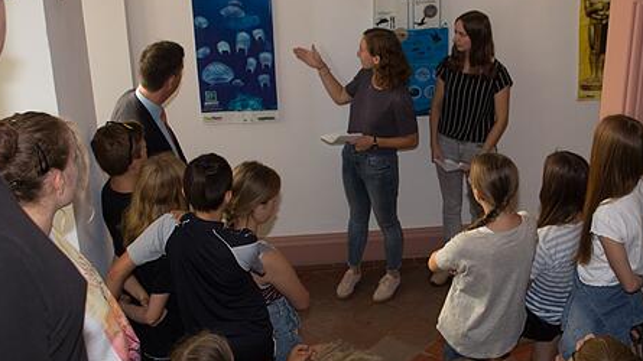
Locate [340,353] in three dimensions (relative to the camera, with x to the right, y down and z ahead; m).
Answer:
(0.06, 0.59, 2.86)

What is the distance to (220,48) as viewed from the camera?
20.3ft

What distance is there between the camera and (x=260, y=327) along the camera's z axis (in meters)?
3.64

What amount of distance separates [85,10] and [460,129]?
2.68m

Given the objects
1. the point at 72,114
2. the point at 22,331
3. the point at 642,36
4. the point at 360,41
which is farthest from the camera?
the point at 360,41

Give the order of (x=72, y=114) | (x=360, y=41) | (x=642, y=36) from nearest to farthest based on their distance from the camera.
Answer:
(x=72, y=114)
(x=642, y=36)
(x=360, y=41)

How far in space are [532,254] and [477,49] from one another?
91.0 inches

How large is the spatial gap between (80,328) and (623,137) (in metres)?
2.71

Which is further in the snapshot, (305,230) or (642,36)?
(305,230)

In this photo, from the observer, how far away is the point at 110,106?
615cm

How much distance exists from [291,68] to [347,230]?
1.29m

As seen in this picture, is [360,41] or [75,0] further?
[360,41]

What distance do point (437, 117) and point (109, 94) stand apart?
2.31 metres

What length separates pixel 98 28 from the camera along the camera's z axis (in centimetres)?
601

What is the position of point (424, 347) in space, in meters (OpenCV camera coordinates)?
(0.66, 1.07, 5.36)

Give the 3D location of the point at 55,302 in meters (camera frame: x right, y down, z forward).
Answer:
(-0.37, 0.17, 1.23)

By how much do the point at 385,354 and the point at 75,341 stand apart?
4.15 m

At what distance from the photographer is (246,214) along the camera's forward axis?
3.67 metres

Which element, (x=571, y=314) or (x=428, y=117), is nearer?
(x=571, y=314)

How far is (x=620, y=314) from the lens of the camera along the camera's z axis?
360 cm

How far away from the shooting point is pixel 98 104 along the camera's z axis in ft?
20.2

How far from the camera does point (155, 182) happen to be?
12.1 feet

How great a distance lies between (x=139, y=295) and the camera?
3766 millimetres
